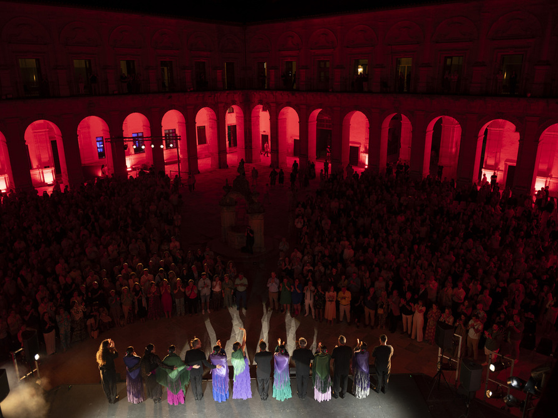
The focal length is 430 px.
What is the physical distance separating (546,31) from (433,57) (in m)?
5.12

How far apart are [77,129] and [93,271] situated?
1543 cm

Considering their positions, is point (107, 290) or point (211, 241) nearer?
point (107, 290)

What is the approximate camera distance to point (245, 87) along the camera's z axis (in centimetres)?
3035

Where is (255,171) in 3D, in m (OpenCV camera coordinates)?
(-1.37, -2.24, 25.52)

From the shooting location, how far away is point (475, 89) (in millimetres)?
21196

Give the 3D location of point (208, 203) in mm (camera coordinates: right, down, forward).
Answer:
(-3692, -312, 22756)

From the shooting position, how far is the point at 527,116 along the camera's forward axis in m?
19.7

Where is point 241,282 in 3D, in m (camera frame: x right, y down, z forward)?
(-1.04, 2.03, 11.92)

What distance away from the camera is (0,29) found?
20.6m

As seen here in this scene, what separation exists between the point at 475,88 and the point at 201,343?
18.2 meters

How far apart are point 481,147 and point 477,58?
5.32 meters

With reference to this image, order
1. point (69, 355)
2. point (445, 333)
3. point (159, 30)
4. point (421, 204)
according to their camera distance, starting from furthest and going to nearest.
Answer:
1. point (159, 30)
2. point (421, 204)
3. point (69, 355)
4. point (445, 333)

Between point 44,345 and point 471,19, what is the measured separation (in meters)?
21.9

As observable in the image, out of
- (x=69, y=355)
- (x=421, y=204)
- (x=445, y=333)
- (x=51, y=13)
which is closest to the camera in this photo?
(x=445, y=333)

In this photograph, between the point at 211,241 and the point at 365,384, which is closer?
the point at 365,384

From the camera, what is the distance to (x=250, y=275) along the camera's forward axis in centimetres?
1433

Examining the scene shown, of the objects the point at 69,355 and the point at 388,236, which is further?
the point at 388,236

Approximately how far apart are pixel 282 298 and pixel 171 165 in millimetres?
21630

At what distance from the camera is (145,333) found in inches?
436

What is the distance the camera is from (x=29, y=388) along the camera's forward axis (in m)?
8.90

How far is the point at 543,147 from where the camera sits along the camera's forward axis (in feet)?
71.5

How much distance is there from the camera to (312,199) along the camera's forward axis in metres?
18.4
